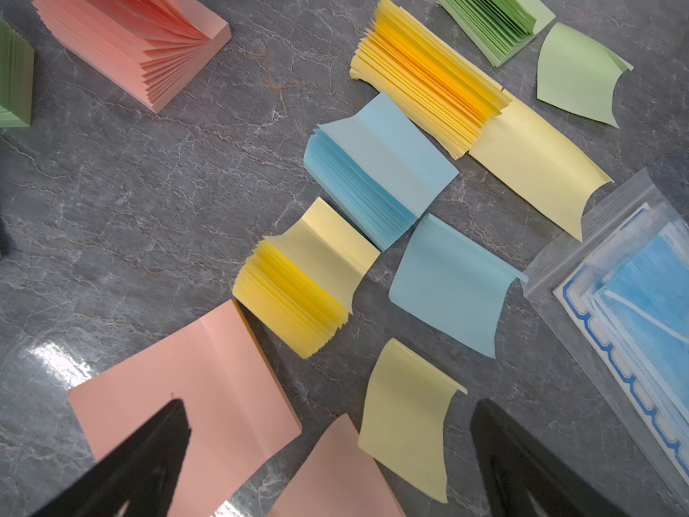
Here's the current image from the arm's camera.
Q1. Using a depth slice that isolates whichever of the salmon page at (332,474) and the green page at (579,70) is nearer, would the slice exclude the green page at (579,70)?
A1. yes

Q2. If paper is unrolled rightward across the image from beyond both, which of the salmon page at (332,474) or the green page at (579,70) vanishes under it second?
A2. the green page

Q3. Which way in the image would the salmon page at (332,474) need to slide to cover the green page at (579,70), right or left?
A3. right

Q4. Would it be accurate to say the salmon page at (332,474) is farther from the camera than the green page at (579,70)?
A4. no

